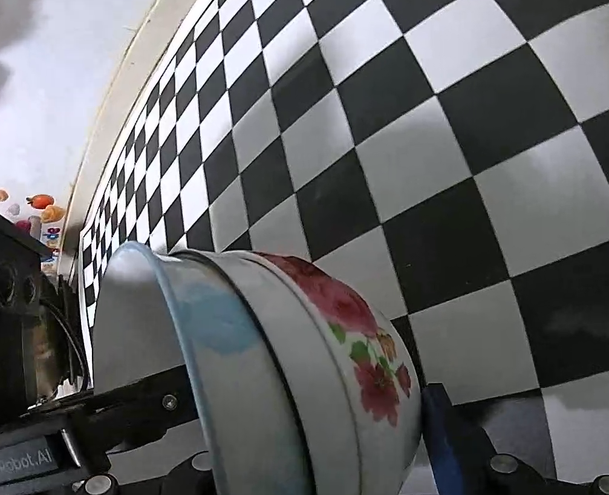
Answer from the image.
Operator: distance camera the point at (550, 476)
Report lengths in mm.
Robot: 76
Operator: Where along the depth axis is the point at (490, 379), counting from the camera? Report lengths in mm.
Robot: 97
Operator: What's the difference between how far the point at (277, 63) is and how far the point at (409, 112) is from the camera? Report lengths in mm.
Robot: 63
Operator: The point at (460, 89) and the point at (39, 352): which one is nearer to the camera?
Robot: point at (460, 89)
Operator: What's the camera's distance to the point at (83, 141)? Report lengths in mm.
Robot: 509
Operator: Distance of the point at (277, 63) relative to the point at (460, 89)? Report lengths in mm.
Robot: 113
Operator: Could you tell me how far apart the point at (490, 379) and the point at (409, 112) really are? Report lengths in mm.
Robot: 94
